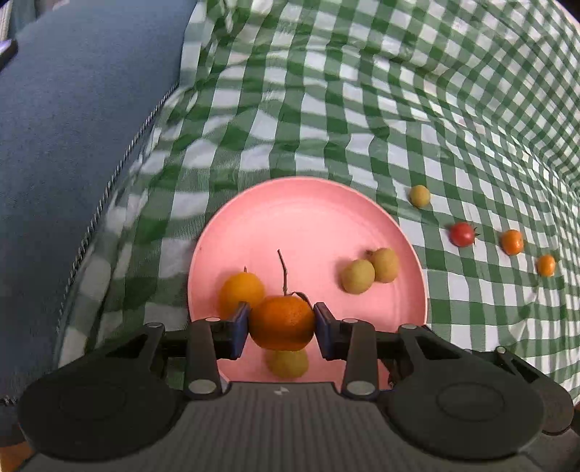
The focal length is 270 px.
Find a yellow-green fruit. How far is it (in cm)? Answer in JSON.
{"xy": [357, 277], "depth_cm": 21.7}
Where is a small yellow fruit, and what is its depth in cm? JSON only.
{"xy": [419, 197], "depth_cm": 29.2}
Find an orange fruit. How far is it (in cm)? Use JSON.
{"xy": [512, 241], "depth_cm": 28.8}
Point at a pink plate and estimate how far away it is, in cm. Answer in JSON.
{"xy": [323, 225], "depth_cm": 24.6}
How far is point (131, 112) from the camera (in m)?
0.191
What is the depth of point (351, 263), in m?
0.222
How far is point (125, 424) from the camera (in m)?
0.040
